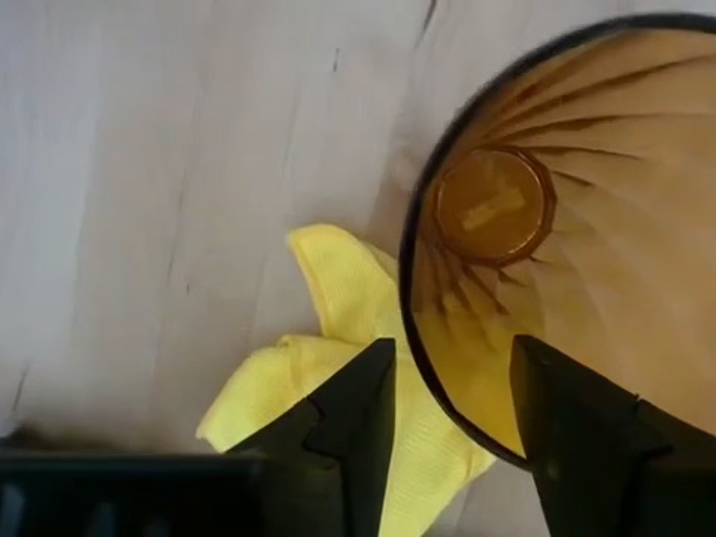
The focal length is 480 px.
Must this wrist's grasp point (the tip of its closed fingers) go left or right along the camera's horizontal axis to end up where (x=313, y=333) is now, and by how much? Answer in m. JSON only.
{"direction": "left", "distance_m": 0.041}

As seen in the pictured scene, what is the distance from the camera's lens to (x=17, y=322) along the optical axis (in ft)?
0.864

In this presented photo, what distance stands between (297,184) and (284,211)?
0.049 feet

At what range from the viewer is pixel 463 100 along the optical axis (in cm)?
22.5

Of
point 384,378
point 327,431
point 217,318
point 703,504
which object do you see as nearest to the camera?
point 703,504

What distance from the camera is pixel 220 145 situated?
0.238 meters

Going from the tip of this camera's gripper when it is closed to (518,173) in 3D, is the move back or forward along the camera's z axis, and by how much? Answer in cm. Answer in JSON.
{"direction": "forward", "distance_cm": 11.0}

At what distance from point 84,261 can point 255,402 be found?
0.371 feet

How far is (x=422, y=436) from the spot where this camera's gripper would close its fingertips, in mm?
88

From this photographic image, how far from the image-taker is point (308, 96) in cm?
23.0

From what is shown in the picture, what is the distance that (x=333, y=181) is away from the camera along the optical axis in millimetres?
237

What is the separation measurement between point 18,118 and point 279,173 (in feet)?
0.411

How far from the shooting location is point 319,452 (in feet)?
0.194

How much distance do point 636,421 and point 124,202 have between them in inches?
9.64

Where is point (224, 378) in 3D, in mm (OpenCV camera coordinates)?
(-70, 58, 262)

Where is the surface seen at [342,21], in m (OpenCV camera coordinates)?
(-0.007, -0.113, 0.223)

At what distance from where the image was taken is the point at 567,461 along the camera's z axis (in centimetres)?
6.9

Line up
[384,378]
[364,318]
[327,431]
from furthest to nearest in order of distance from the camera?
[364,318], [384,378], [327,431]

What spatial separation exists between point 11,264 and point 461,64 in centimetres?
24.4

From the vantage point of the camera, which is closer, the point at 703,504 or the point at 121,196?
the point at 703,504

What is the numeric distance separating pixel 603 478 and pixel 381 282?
0.158 m

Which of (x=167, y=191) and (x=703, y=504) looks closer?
(x=703, y=504)

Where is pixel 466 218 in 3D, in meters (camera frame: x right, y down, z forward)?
(0.051, -0.024, 0.225)

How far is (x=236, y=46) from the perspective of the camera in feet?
0.749

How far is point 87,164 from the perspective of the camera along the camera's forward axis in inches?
9.61

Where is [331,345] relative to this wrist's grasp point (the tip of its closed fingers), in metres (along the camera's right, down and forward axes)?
(-0.031, 0.016, 0.124)
